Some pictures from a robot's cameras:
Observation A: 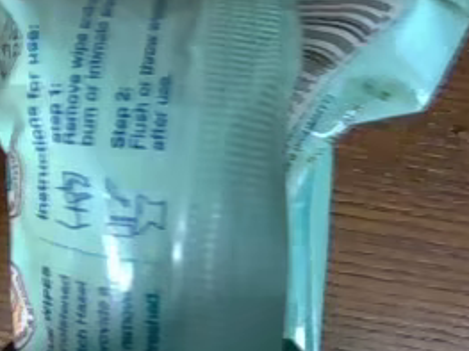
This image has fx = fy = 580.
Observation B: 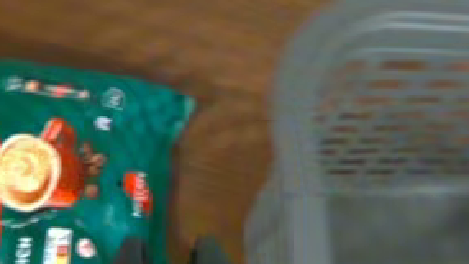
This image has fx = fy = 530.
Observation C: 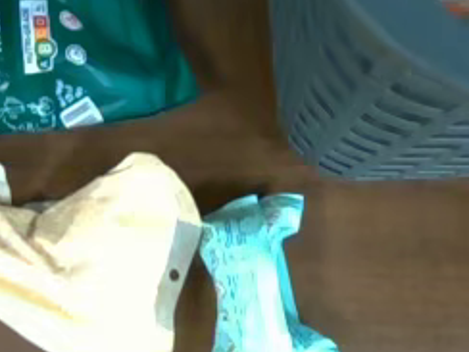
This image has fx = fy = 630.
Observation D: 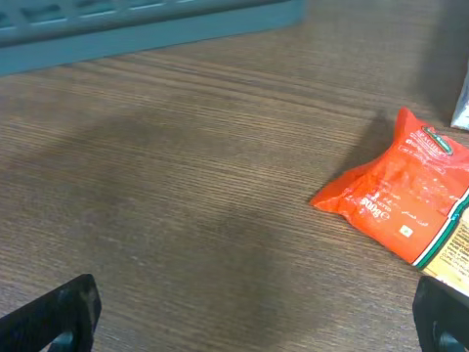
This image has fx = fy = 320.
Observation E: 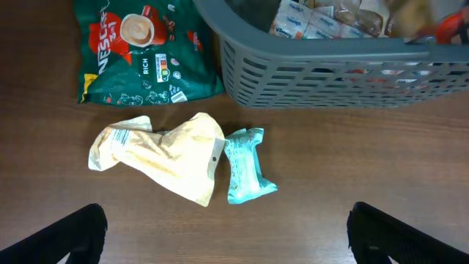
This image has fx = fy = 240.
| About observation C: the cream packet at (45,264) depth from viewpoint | 37.9 centimeters |
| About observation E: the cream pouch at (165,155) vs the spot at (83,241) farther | the cream pouch at (165,155) |
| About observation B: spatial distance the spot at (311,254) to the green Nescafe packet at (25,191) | 25.7 centimeters |
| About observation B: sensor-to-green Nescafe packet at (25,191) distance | 39.4 centimeters |
